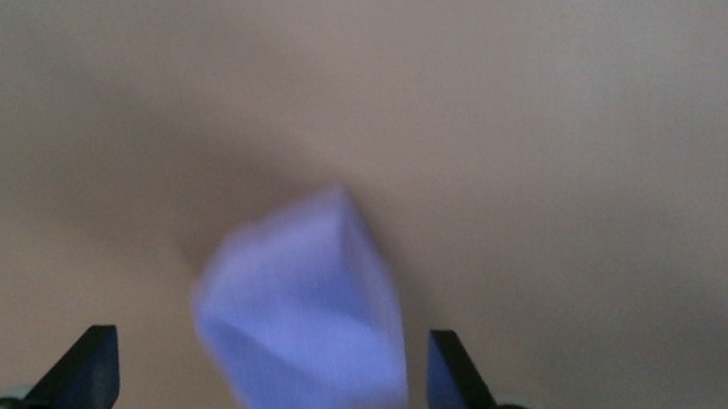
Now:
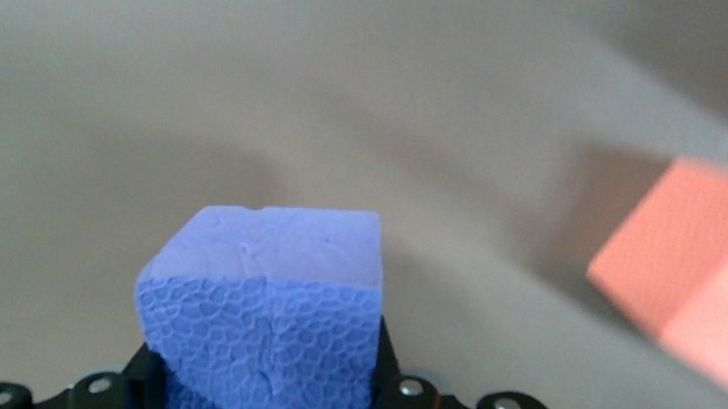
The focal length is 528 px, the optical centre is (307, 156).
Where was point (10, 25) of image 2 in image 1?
out of view
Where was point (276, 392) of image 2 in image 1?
out of view
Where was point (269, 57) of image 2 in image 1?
hidden
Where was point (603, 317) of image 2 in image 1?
out of view
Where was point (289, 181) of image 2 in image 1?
out of view
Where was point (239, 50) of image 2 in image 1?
hidden
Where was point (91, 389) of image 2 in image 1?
on the gripper
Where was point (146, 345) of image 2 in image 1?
on the gripper
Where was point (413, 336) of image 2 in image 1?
out of view
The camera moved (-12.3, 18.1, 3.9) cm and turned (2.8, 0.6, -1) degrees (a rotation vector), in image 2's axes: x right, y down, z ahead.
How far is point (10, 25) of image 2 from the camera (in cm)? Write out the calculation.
Same point in image 1: out of view, so can't triangulate
Depth ≈ 23.6 cm
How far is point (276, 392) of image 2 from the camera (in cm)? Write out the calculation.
Same point in image 1: out of view, so can't triangulate
Depth ≈ 12.4 cm
